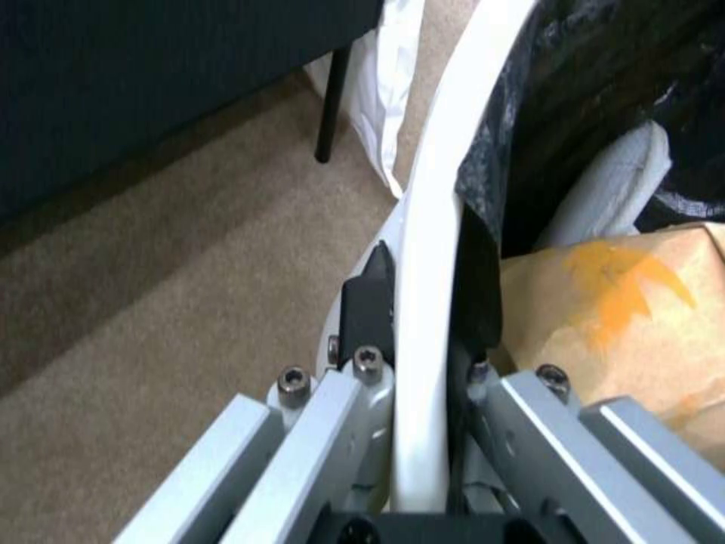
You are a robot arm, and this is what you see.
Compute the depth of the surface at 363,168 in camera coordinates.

Approximately 65.2 cm.

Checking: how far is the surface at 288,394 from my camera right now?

Approximately 9.1 cm.

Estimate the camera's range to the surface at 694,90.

Approximately 15.5 cm.

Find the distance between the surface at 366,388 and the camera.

Approximately 9.0 cm.

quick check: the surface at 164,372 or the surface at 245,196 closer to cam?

The surface at 164,372.

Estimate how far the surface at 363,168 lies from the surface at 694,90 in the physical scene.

Approximately 52.2 cm.

